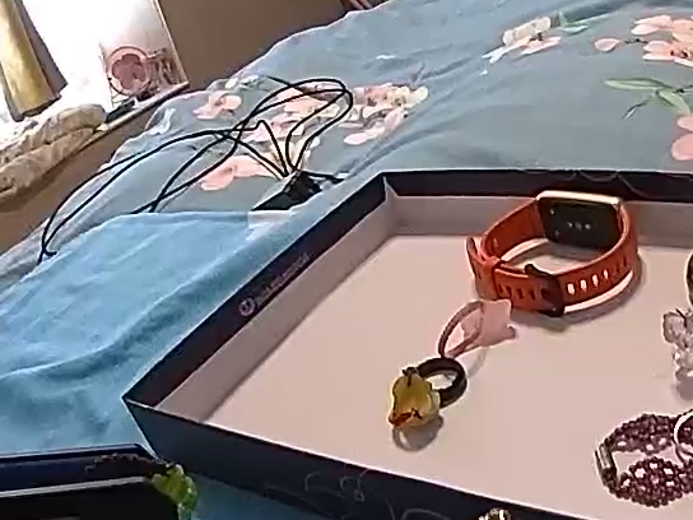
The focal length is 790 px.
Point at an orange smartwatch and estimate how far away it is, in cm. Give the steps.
Position in the image: (557, 217)
Endpoints: (477, 285), (631, 219)
Size in the image = √((631 − 477)² + (285 − 219)²) = 168 px
True size ≈ 7.0 cm
Depth = focal length × true size ÷ size in the image = 790 × 7.0 ÷ 168 = 32.9 cm
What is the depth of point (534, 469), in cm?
24.0
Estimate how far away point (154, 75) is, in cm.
237.2
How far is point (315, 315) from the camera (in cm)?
35.3
